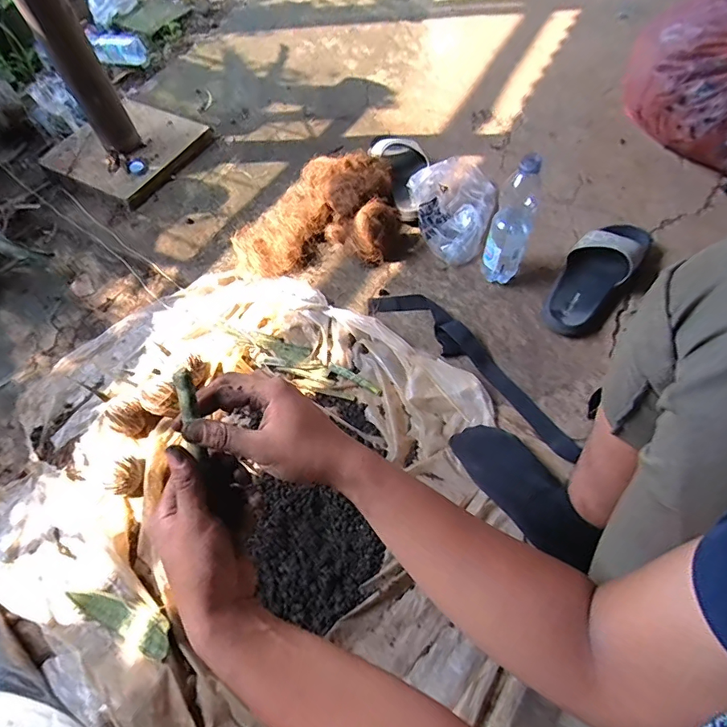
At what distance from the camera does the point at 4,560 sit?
0.657 metres

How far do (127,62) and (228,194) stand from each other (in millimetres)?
690

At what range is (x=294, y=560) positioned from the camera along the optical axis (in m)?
0.618

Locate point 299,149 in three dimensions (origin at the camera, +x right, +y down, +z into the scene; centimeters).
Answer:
(-16.3, -54.5, 113.9)

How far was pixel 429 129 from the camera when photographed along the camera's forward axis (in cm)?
113.3

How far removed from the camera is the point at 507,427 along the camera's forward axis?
71.5 cm

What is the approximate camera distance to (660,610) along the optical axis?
11.02 inches

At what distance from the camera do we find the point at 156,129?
1.147 meters

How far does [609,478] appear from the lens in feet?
1.351

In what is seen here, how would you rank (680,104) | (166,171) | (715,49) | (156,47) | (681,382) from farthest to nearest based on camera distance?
(156,47)
(166,171)
(680,104)
(715,49)
(681,382)

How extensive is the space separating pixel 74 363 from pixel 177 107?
0.840 metres

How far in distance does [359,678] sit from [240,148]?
1165 millimetres

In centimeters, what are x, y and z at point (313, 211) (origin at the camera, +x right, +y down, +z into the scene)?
(-10.3, -31.1, 91.9)

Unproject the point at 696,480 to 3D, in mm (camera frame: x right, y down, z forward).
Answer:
(211, 74, 285)

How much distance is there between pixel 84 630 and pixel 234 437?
1.575ft

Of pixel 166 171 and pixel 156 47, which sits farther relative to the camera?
pixel 156 47

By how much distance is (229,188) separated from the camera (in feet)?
3.460

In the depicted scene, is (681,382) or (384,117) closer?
(681,382)

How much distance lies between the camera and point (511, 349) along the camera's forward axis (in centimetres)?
79.6

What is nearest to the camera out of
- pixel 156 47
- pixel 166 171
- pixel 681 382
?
pixel 681 382

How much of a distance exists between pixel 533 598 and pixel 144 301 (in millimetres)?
860

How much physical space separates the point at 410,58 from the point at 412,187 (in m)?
0.636

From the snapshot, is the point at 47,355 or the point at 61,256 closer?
the point at 47,355
